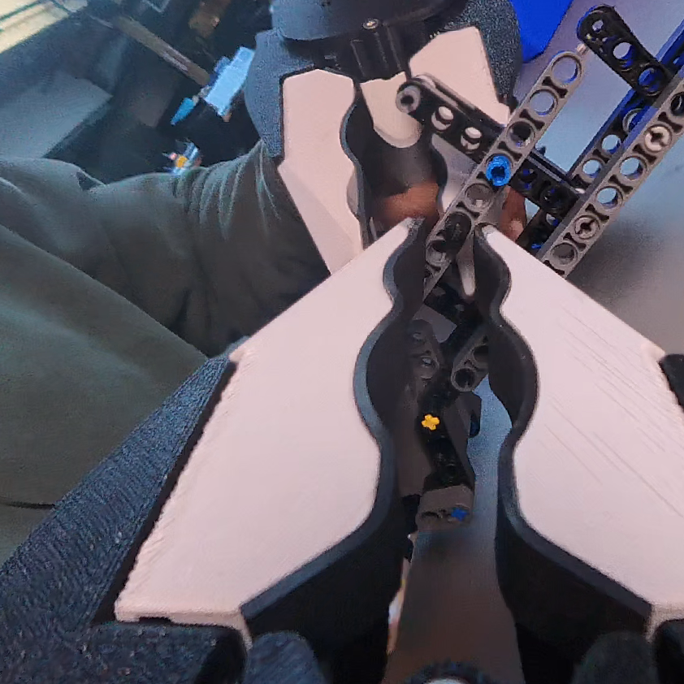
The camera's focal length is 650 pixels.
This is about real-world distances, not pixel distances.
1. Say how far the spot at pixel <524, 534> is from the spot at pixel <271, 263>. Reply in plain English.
I get 35.0 centimetres.
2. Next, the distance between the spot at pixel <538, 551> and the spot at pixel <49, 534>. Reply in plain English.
Somewhere around 5.2 centimetres.
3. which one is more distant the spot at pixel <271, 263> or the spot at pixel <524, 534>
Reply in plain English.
Looks like the spot at pixel <271, 263>.
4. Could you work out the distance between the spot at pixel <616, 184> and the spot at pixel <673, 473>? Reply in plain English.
It comes to 8.2 centimetres.
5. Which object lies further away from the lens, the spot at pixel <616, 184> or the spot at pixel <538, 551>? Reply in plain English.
Farther: the spot at pixel <616, 184>
